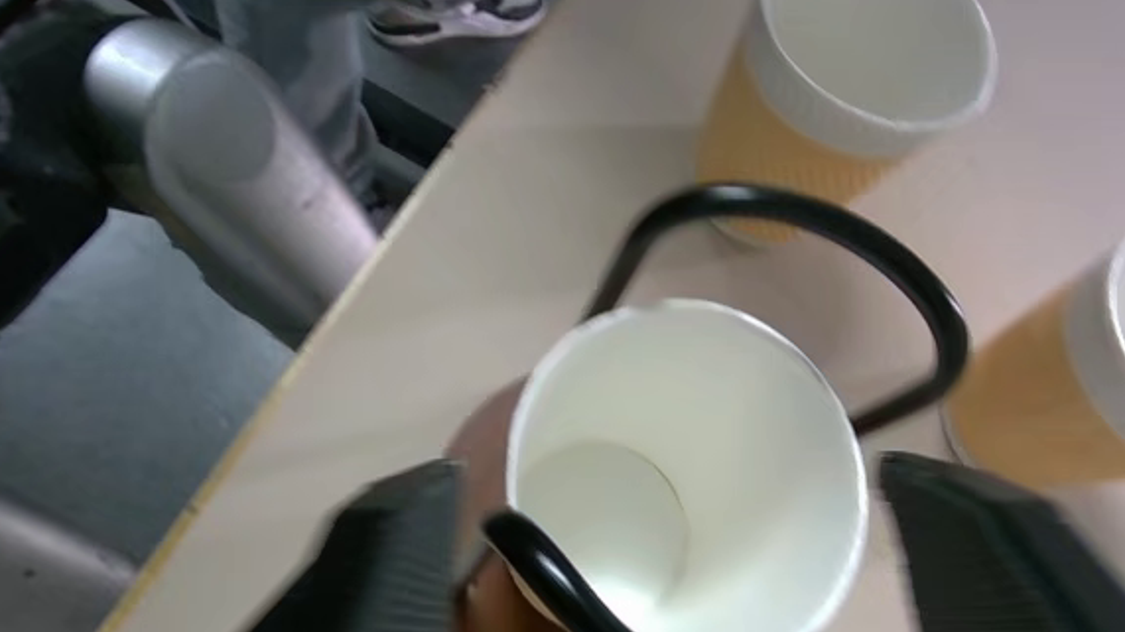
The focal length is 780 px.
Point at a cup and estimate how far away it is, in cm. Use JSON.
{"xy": [861, 58], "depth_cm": 25.4}
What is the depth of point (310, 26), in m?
0.768
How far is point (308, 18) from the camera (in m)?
0.760
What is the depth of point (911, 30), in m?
0.241
